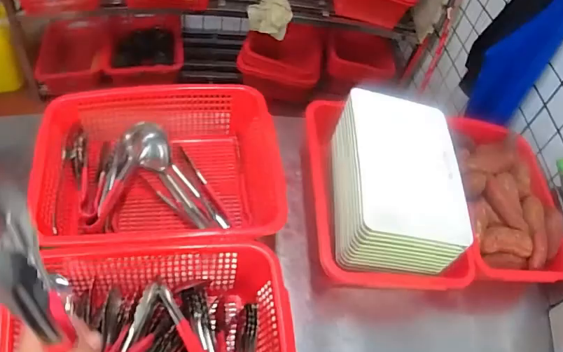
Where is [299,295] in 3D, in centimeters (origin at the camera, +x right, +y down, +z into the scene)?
(3.5, 21.2, 75.5)

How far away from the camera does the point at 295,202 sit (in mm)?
880

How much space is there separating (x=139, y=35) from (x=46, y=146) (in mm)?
1607

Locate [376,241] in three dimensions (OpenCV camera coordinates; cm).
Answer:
(14.7, 9.6, 65.0)

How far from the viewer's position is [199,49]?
244.6 centimetres

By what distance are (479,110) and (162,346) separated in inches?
54.03

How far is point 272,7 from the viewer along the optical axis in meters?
1.725

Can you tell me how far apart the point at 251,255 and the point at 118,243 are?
0.213m

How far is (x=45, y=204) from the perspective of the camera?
0.647m

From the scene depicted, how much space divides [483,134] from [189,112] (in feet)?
2.417

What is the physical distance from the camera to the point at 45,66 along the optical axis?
2001 millimetres

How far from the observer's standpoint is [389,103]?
31.37 inches

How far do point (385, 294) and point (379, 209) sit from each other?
0.246 metres

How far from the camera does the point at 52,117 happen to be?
2.465ft

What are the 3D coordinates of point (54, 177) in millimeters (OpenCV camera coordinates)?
(-401, -9, 696)

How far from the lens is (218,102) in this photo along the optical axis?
0.928 m

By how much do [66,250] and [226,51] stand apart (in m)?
2.043

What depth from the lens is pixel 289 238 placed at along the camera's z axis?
0.827m
